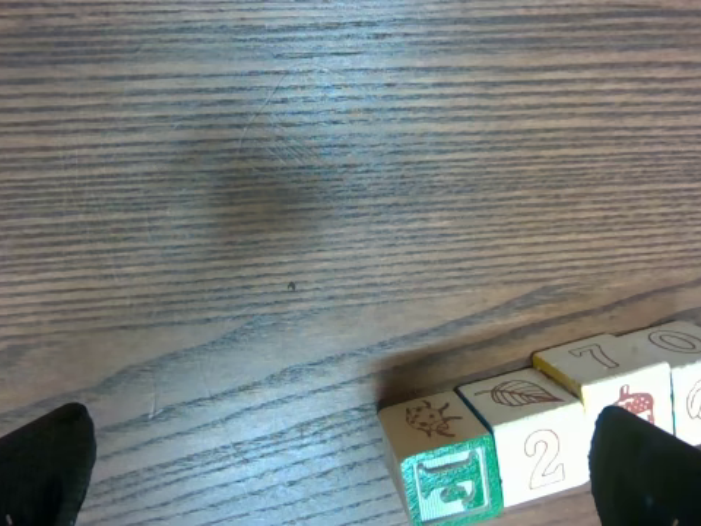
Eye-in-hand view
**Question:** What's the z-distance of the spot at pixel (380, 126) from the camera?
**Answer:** 151 mm

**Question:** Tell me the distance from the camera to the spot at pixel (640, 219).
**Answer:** 173 mm

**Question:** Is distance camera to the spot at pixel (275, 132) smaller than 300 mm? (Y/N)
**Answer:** Y

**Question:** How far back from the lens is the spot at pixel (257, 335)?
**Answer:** 157 mm

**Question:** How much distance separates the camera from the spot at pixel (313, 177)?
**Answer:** 151 mm

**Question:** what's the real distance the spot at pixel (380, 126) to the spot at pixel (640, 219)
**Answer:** 101 mm

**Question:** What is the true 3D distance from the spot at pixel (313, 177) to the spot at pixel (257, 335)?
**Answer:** 55 mm

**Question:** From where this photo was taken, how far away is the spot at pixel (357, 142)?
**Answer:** 151 mm

